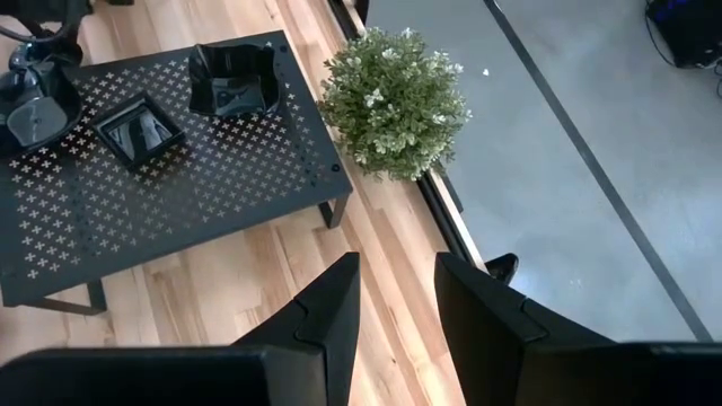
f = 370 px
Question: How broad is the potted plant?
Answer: Roughly 18.6 centimetres.

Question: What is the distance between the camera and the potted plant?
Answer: Roughly 40.7 centimetres.

